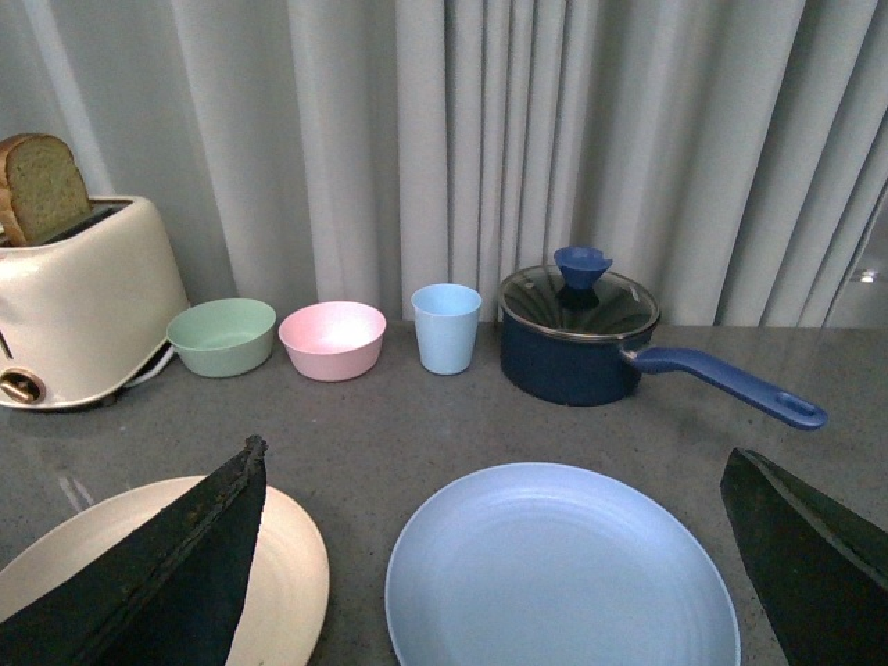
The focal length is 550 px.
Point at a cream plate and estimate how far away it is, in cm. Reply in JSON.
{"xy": [285, 562], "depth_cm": 38.4}
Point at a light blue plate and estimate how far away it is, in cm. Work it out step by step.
Location: (555, 569)
Opposite edges: (389, 564), (713, 564)
Size in pixels = 713 − 389 = 324 px
Physical size ≈ 22.3 cm
Depth = focal length × physical size / size in pixels = 550 × 22.3 / 324 = 37.9 cm
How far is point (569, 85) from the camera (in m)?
0.58
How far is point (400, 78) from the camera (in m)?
0.57
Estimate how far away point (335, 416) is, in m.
0.55
